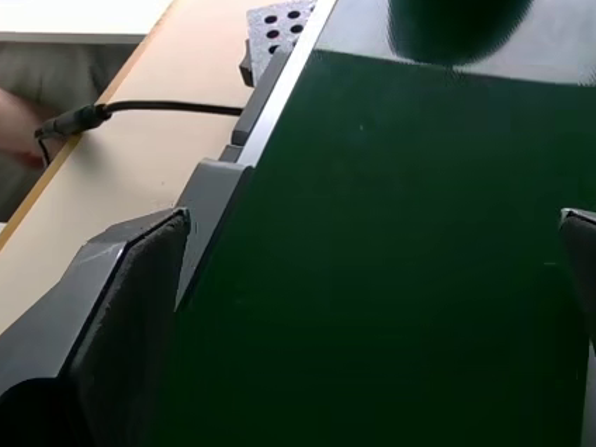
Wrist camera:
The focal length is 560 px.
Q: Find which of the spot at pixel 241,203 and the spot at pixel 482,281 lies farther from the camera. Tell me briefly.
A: The more distant is the spot at pixel 241,203.
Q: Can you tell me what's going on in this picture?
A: The camera looks down past two dark gripper fingers onto a smooth, dark green surface with a metallic edge. To the left is a pale, wood-edged tabletop with a black cable running across it, and part of a person is visible at the far left. A perforated grey metal piece stands near the top.
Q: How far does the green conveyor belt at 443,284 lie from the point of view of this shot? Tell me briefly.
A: I'd estimate 4.6 inches.
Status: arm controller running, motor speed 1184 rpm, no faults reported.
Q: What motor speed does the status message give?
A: 1184 rpm
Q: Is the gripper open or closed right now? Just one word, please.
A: Open
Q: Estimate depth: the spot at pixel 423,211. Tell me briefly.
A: 5.0 inches from the camera.
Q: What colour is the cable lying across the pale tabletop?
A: The cable is black.
